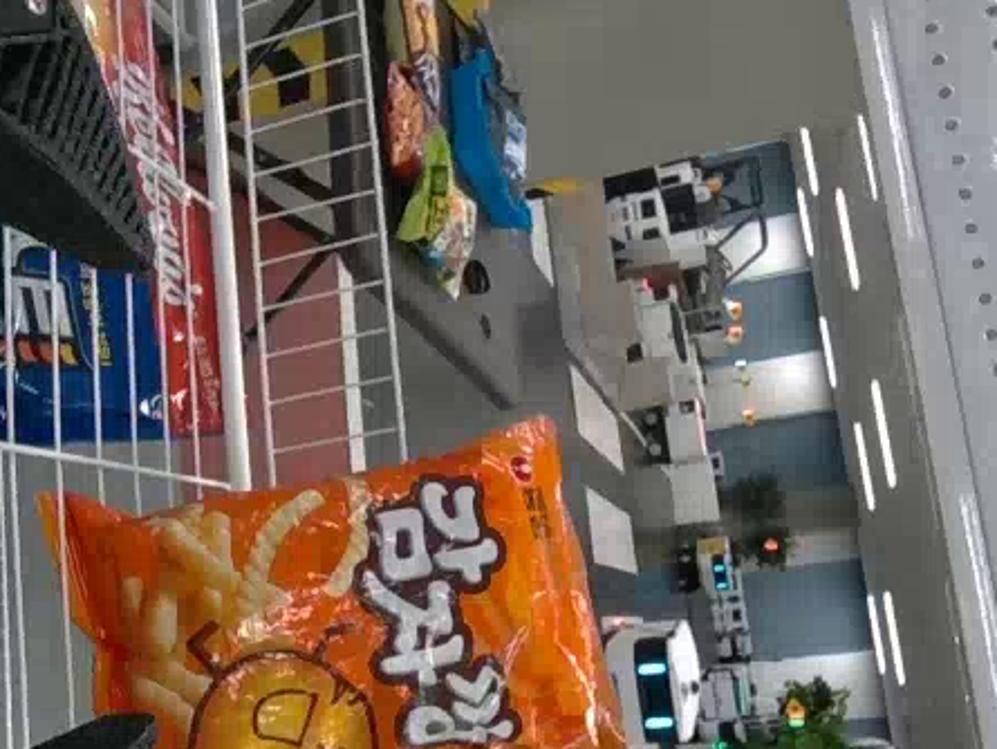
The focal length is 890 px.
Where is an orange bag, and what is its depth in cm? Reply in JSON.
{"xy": [350, 649], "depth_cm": 36.0}
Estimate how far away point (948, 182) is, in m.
0.387
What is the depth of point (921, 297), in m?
0.386
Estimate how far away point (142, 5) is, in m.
0.481
